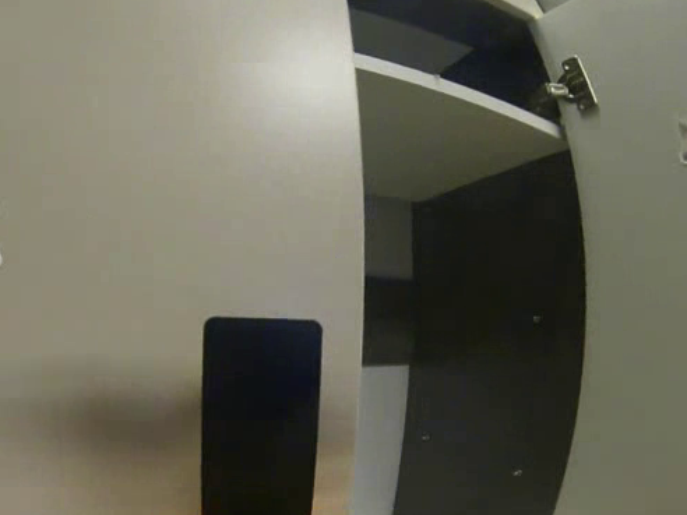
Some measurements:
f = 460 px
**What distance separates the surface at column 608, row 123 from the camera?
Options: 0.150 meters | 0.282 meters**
0.282 meters

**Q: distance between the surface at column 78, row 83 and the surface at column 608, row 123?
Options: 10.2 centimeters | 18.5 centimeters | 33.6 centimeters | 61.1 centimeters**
33.6 centimeters

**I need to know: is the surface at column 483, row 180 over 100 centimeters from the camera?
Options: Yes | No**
No

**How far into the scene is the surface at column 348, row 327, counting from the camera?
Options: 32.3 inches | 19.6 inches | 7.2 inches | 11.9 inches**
7.2 inches

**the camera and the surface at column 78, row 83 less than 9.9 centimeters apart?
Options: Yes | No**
No

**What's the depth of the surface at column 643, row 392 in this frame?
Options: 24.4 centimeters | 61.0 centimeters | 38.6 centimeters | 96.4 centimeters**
24.4 centimeters

